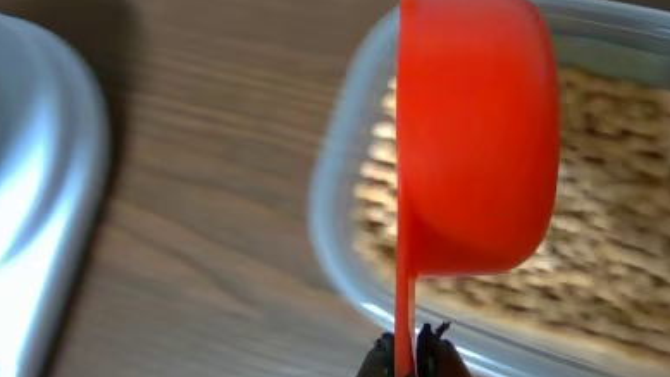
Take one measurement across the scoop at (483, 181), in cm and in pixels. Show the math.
Physical size ~ 2.8 cm
Edge pixels: (398, 181), (554, 182)
Apparent size = sqrt((554 - 398)**2 + (182 - 181)**2) = 156 px
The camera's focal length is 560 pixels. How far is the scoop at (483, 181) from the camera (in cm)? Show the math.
Depth = focal length * physical size / apparent size = 560 * 2.8 / 156 = 10.1 cm
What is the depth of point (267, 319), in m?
0.256
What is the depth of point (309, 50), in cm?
27.7
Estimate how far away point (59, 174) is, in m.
0.257
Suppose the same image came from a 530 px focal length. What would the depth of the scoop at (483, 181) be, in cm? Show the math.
Depth = focal length * physical size / apparent size = 530 * 2.8 / 156 = 9.5 cm
